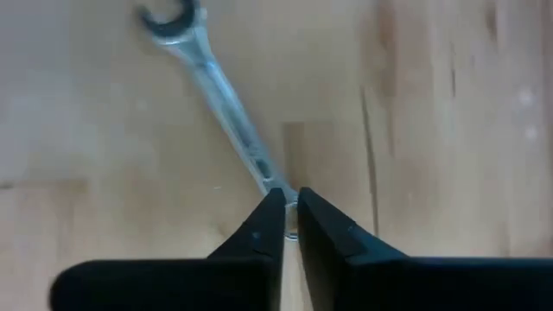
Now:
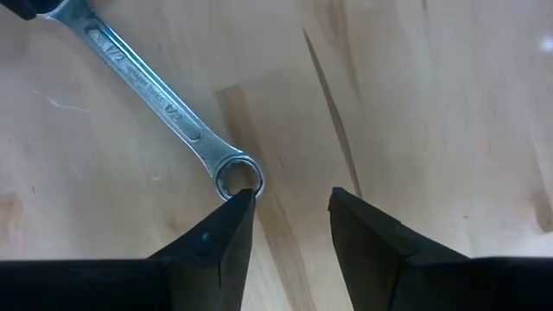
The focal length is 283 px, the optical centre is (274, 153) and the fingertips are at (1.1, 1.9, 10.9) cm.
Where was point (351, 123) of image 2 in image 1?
[382, 172]
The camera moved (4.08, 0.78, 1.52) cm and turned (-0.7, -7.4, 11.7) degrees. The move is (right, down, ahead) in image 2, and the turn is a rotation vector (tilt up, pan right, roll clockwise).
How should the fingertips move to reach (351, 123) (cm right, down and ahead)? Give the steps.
Match in image 1: (382, 172)
Lens distortion: small
Corrected for the turn = (382, 172) rotated by (0.7, 7.4, -11.7) degrees = (427, 142)
Shift in x = 427 − 351 = 76 px
Pixels from centre = 427 − 274 = 153 px
Depth = (focal length × move right − pixels from centre × move ahead) ÷ shift = (283 × 4.08 − 153 × 1.52) ÷ 76 = (1154.64 − 232.56) ÷ 76 = 922.08 ÷ 76 = 12.1 cm
Right of the camera = (x − centre x) × depth ÷ focal length = (351 − 274) × 12.1 ÷ 283 = 3.3 cm
Down from the camera = (y − centre y) × depth ÷ focal length = (123 − 153) × 12.1 ÷ 283 = -1.3 cm
Offset = (right, down, depth) − fingertips = (3.3, -1.3, 12.1) − (1.1, 1.9, 10.9) = (2.2, -3.2, 1.2) cm
Between the fingers? no
